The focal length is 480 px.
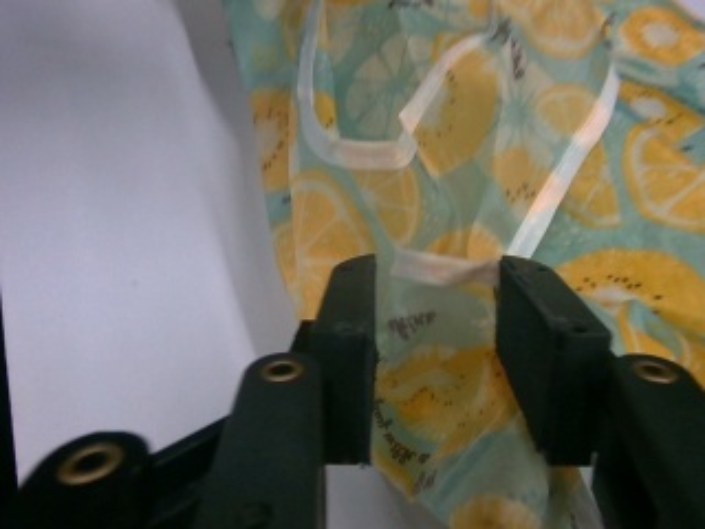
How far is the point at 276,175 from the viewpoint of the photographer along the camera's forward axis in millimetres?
174

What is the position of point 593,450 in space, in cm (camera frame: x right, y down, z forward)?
(3.8, 2.9, 7.2)

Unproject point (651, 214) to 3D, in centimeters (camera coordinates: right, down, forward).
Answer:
(8.7, -1.4, 13.2)

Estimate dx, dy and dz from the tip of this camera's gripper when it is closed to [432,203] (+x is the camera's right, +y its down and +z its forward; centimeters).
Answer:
(0.2, -2.2, 1.3)

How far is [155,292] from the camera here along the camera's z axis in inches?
6.52

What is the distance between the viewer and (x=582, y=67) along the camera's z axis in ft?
0.461

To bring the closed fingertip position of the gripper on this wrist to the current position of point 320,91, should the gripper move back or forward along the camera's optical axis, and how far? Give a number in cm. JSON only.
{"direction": "forward", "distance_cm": 4.9}

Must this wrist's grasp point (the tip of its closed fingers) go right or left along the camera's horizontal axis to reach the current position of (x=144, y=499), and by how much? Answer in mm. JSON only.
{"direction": "left", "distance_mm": 44}

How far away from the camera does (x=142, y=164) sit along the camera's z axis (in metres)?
0.190

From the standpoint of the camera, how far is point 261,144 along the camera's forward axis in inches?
7.12

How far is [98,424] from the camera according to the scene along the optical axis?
0.142 meters

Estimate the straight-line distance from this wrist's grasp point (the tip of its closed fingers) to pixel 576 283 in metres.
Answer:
0.041

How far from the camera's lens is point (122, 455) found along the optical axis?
61 mm

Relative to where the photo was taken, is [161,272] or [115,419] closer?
[115,419]

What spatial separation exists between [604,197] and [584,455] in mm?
88

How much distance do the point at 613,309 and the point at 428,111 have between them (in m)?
0.074

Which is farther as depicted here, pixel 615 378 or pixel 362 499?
pixel 362 499

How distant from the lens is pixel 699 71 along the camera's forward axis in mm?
242

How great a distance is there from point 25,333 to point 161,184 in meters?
0.067

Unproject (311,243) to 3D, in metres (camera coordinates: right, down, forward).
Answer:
(-0.011, -0.006, 0.139)

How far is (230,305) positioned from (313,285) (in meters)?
0.045

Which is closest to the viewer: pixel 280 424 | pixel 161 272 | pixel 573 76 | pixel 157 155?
pixel 280 424

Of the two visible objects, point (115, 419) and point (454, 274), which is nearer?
point (454, 274)

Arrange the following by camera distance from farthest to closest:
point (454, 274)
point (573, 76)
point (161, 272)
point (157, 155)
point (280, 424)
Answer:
point (157, 155) → point (161, 272) → point (573, 76) → point (454, 274) → point (280, 424)

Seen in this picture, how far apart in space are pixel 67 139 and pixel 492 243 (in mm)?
165

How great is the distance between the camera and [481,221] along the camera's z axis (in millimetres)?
121

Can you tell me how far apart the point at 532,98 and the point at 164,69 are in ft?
0.529
